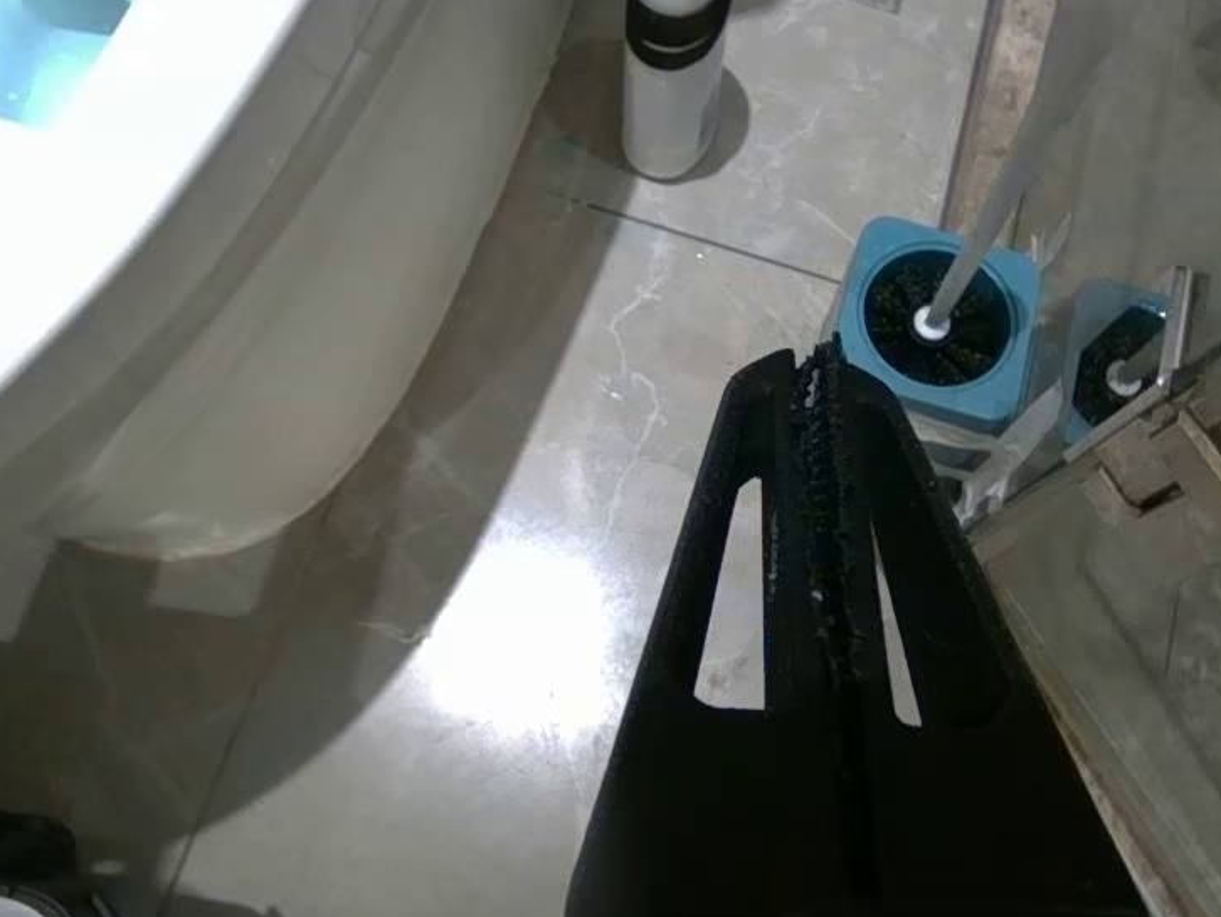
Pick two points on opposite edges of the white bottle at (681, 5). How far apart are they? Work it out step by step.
Actual size: about 5.6 cm
Endpoints: (627, 1), (728, 9)
Size in pixels = sqrt((728 - 627)^2 + (9 - 1)^2) = 101 px
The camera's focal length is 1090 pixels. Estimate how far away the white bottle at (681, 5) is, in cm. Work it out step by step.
Depth = focal length * actual size / size in pixels = 1090 * 5.6 / 101 = 60.4 cm
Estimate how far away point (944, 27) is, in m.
0.836
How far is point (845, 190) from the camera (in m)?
0.785
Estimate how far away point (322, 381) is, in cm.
60.1
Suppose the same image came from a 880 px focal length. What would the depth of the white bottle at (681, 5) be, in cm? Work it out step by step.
Depth = focal length * actual size / size in pixels = 880 * 5.6 / 101 = 48.8 cm
